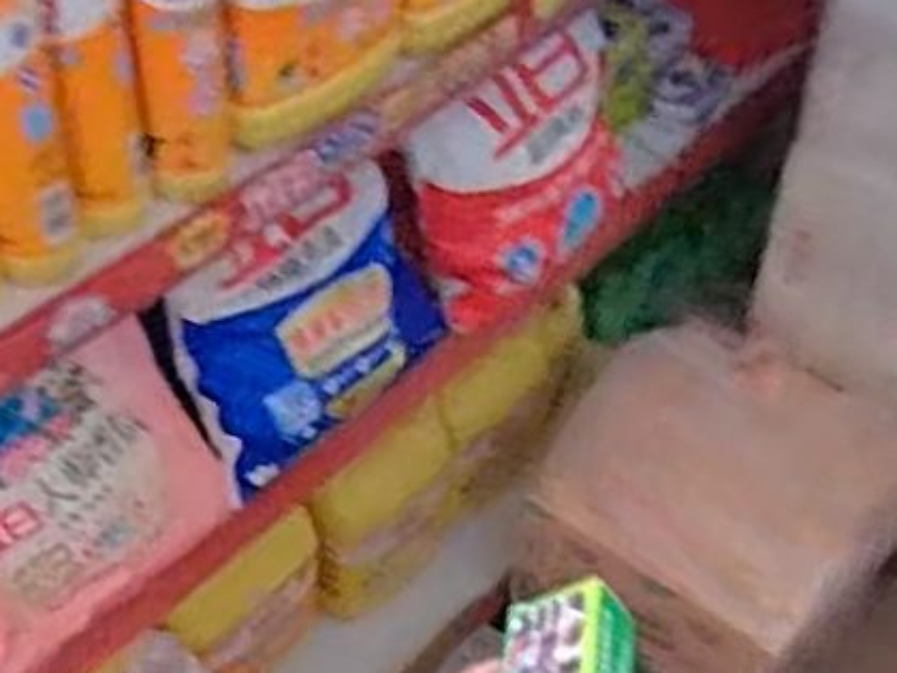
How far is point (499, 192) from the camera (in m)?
1.092
